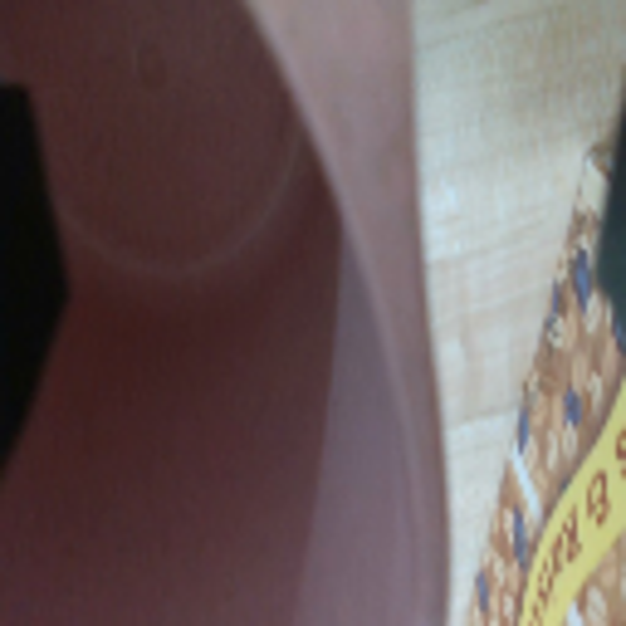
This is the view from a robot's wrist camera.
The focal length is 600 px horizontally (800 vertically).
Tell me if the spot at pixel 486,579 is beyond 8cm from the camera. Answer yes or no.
Yes
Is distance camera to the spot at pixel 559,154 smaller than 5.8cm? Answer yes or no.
No
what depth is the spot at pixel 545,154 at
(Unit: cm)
13.1cm
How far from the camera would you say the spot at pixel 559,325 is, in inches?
5.3in
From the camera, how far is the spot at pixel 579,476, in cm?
12.5cm
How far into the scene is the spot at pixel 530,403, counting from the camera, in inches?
5.8in
